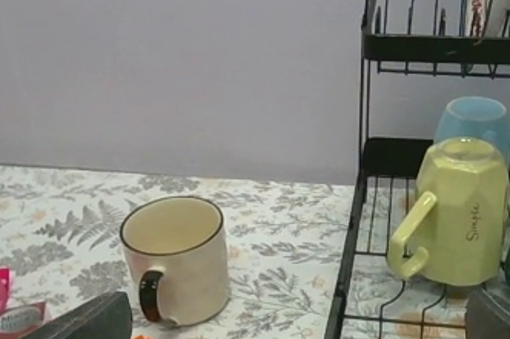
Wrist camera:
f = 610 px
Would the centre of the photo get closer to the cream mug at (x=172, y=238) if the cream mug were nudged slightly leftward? no
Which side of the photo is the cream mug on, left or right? left
